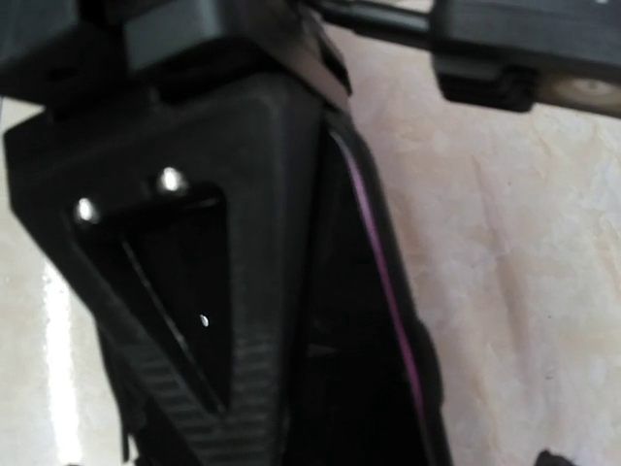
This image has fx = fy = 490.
The difference in camera distance, the surface at (429, 240) minus the surface at (108, 237), is 182 mm.
The camera is separated from the surface at (503, 16) by 75 mm.
The straight-line distance between the surface at (506, 171) and the surface at (302, 444) is 266 mm.
The scene depth at the surface at (302, 444) is 101 mm.
The surface at (506, 171) has a depth from the camera of 314 mm.
Judging by eye, the surface at (514, 382) is 259 mm from the camera.
The depth of the surface at (309, 369) is 98 mm.
